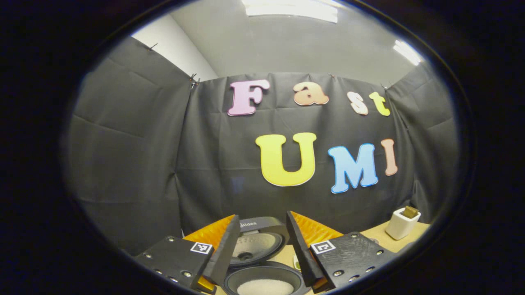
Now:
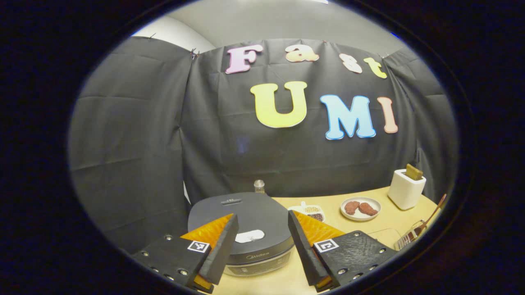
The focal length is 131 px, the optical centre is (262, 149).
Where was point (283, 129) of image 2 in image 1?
[290, 187]
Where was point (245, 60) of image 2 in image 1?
[250, 99]
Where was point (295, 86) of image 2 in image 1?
[304, 139]
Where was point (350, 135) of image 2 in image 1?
[354, 186]
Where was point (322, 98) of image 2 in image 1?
[330, 151]
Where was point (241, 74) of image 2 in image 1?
[245, 118]
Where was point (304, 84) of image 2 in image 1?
[313, 136]
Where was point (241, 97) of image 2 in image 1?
[244, 148]
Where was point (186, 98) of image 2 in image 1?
[183, 139]
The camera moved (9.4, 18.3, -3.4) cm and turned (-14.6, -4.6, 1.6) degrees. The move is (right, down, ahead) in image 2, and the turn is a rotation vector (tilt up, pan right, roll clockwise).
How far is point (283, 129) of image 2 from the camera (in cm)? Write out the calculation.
In image 1: (290, 187)
Lens distortion: too large to triangulate
Depth ≈ 75.3 cm
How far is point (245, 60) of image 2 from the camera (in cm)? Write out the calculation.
In image 1: (250, 99)
Lens distortion: too large to triangulate
Depth ≈ 78.5 cm
